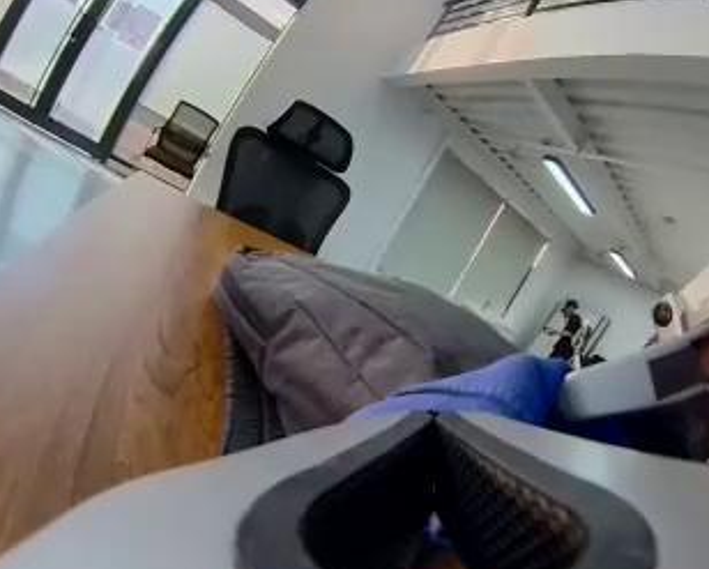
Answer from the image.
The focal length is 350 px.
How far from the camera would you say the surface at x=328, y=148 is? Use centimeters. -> Approximately 133.9 centimeters.
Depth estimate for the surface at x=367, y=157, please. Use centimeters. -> Approximately 386.3 centimeters.
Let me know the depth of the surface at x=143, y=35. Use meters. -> Approximately 2.844 meters.
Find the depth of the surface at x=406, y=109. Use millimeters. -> Approximately 3757 millimeters.
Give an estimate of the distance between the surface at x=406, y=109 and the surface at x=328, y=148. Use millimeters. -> Approximately 2943 millimeters.
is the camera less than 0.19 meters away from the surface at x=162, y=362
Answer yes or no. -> No.
